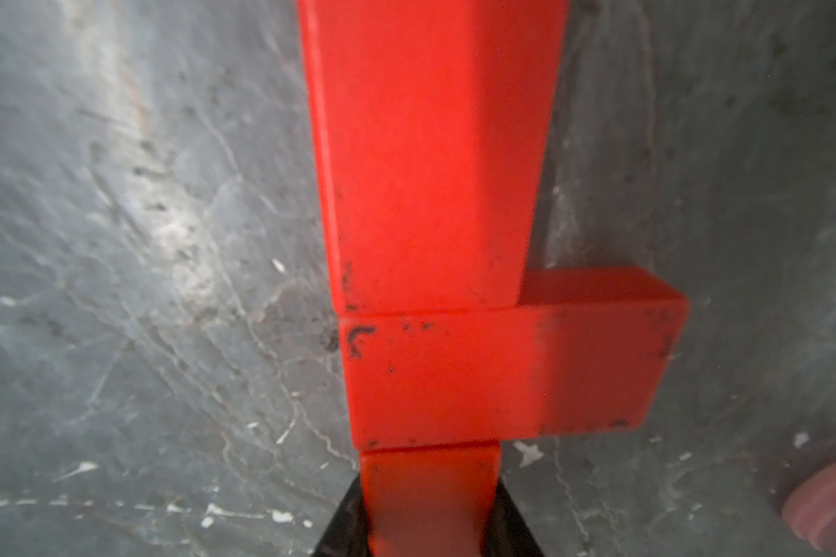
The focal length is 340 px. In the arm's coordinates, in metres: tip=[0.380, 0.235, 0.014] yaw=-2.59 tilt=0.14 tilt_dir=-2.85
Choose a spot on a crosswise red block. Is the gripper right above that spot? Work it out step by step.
Crosswise red block: at (506, 369)
Spot straight below the gripper: (433, 494)
Gap right in the image: about 0.012 m
Gap up in the image: about 0.049 m
Image right, in the arm's axes = (cos(yaw), sin(yaw)) = (cos(-2.59), sin(-2.59)) = (-0.852, -0.524)
Image up, in the arm's axes = (-sin(yaw), cos(yaw)) = (0.524, -0.852)
Move = gap right * image right + gap up * image up = 0.012 * (-0.852, -0.524) + 0.049 * (0.524, -0.852) = (0.015, -0.048) m
Goal = tip + move = (0.380, 0.235) + (0.015, -0.048) = (0.395, 0.187) m
Length of the move = sqrt(0.015^2 + (-0.048)^2) = 0.050 m
Lined up (within 0.02 m)? 0.050 >= 0.02, so no
